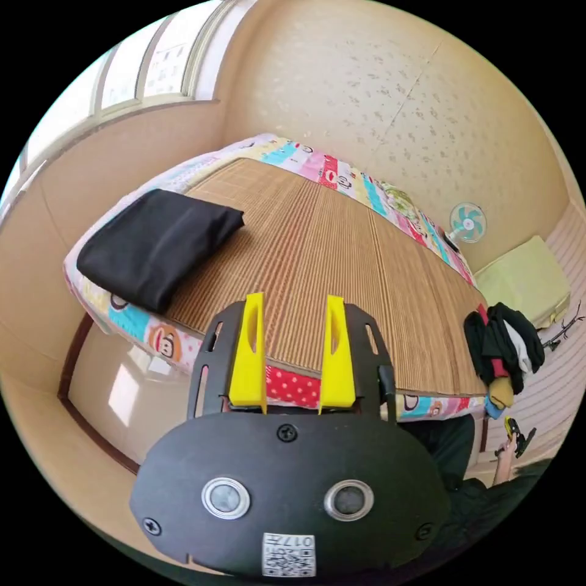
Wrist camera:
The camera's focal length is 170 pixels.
For this photo, is the spot at pixel (298,296) or the spot at pixel (171,249) closer to the camera? spot at pixel (171,249)
What distance separates the spot at pixel (287,317) from the camera? In centimetres, please. Number only. 32.8
How far is the spot at pixel (296,321) from where the picture was taken? In centimetres, please. Number only. 32.9
Length of the straight line joining the spot at pixel (287,317) and the spot at pixel (297,389)? In centimetres, please. Number only. 13.2
How distant is the spot at pixel (155,280) from the spot at pixel (296,321)? In centimetres, please. Number only. 26.5
At what distance from the camera does the spot at pixel (163,300) appear? In centimetres, please. Number only. 23.9
